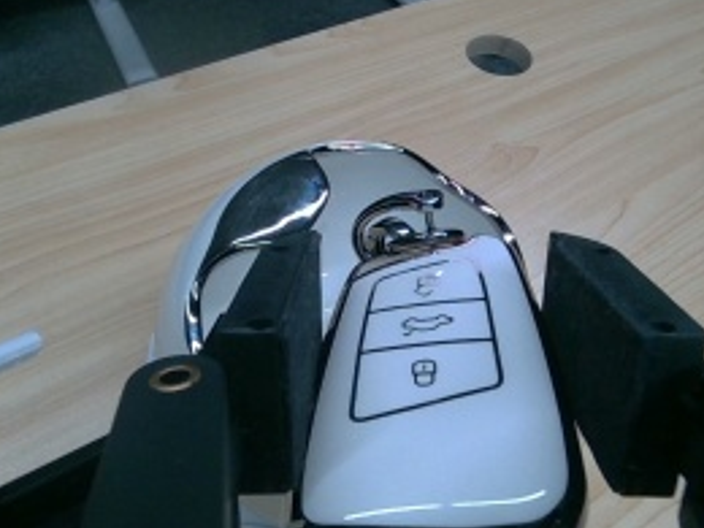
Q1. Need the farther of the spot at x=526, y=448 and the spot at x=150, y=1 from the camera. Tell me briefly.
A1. The spot at x=150, y=1 is deeper.

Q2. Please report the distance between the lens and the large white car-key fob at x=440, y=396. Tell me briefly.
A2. The large white car-key fob at x=440, y=396 sits about 9.0 cm away.

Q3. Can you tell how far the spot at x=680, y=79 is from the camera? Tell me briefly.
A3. I'd say 41.9 cm.

